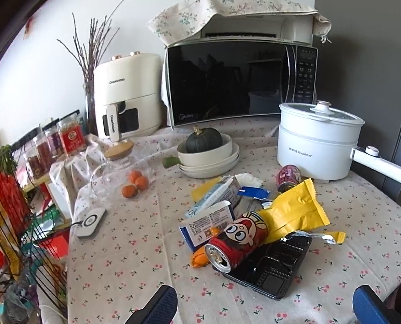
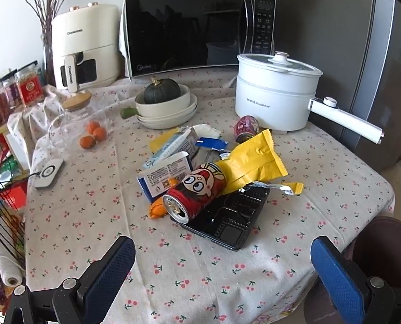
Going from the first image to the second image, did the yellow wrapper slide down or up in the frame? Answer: Up.
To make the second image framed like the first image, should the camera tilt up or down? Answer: Up.
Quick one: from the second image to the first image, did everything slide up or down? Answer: Down.
